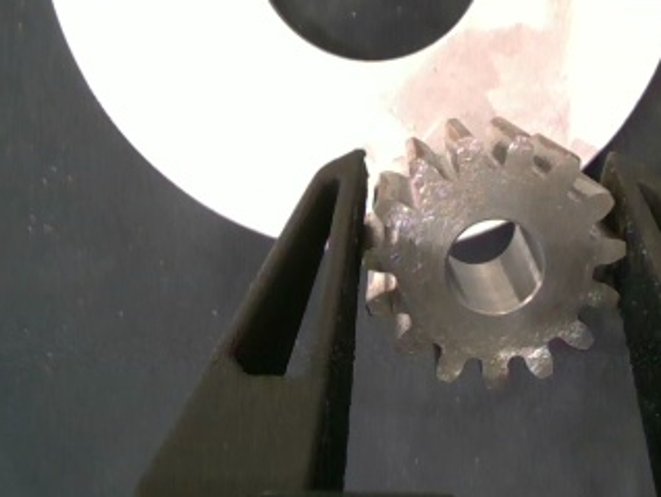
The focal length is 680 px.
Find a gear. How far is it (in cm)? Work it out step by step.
Position in the image: (483, 310)
Endpoints: (481, 363), (509, 123)
Size in pixels = √((509 - 481)² + (363 - 123)²) = 242 px
True size ≈ 4.0 cm
Depth = focal length × true size / size in pixels = 680 × 4.0 / 242 = 11.2 cm
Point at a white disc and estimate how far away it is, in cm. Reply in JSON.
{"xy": [233, 102], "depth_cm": 15.4}
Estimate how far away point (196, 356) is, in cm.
17.0
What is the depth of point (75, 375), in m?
0.170
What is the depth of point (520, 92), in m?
0.155
